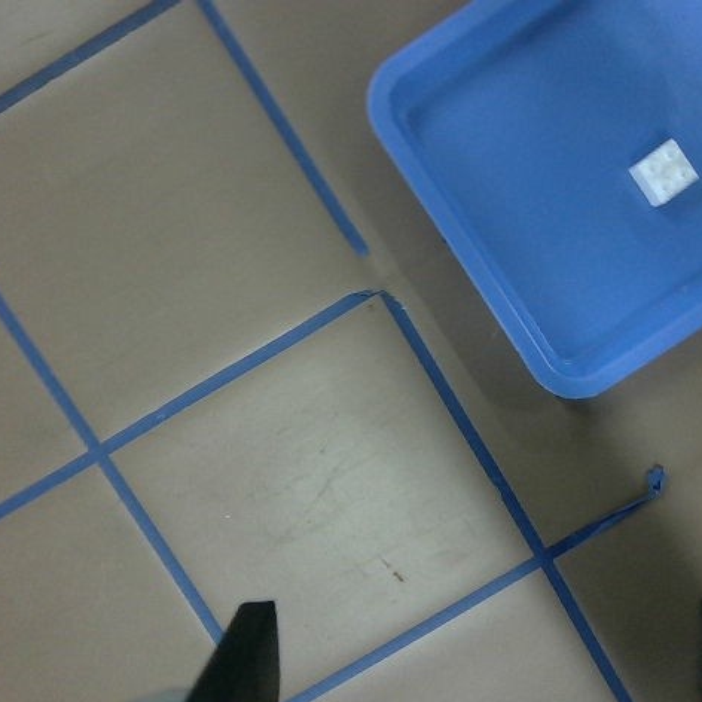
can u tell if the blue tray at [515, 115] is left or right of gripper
right
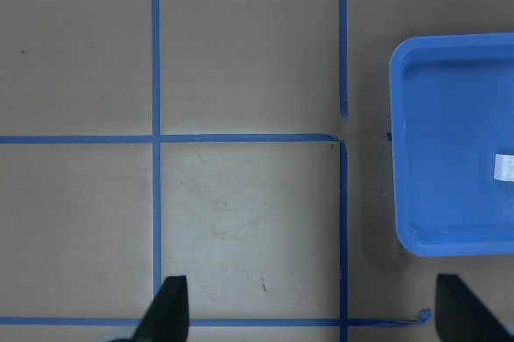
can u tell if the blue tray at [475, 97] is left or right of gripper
right
